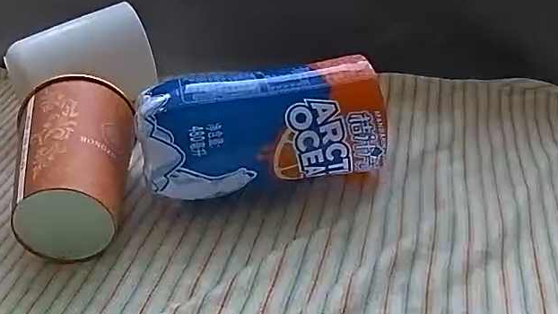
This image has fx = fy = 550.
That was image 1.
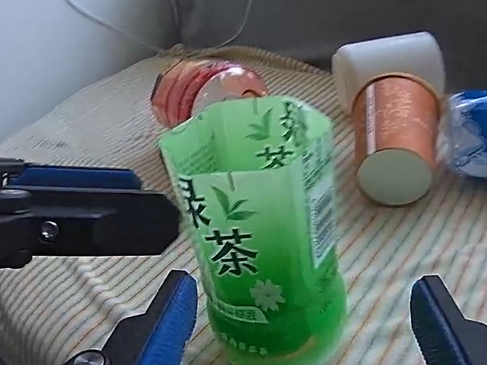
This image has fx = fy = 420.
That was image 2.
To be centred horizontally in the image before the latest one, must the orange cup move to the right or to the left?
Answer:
Right.
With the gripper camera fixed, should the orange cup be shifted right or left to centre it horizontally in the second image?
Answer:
Left.
